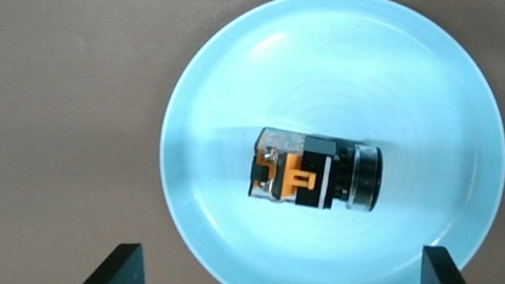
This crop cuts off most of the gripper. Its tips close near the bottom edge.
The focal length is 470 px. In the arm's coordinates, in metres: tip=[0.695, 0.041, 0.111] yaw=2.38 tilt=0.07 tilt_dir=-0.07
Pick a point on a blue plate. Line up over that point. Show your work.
Blue plate: at (347, 64)
Spot straight below the gripper: (299, 198)
Error right in the picture ≈ 0.026 m
Error up in the picture ≈ 0.064 m
Picture right, in the arm's axes = (cos(yaw), sin(yaw)) = (cos(2.38), sin(2.38)) = (-0.724, 0.690)
Picture up, in the arm's axes = (-sin(yaw), cos(yaw)) = (-0.690, -0.724)
Move = error right × picture right + error up × picture up = 0.026 × (-0.724, 0.690) + 0.064 × (-0.690, -0.724) = (-0.063, -0.028) m
Goal = tip + move = (0.695, 0.041) + (-0.063, -0.028) = (0.632, 0.013) m
Length of the move = √((-0.063)² + (-0.028)²) = 0.069 m
Lined up before moving (within 0.02 m)? 0.069 ≥ 0.02, so no
